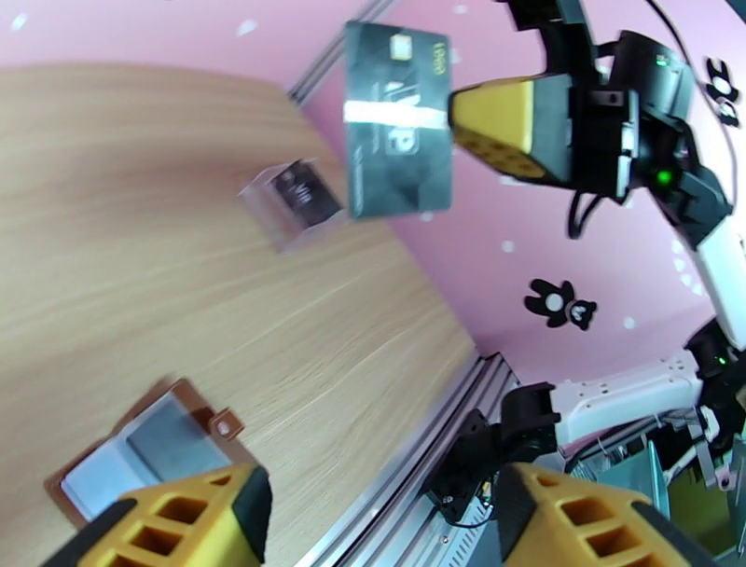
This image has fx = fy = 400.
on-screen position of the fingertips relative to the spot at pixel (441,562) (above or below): Above
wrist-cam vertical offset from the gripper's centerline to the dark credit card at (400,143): Up by 3 in
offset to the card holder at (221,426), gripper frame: Left by 4 in, down by 5 in, forward by 5 in
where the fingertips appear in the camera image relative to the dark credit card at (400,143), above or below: Below
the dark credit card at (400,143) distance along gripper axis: 4 in
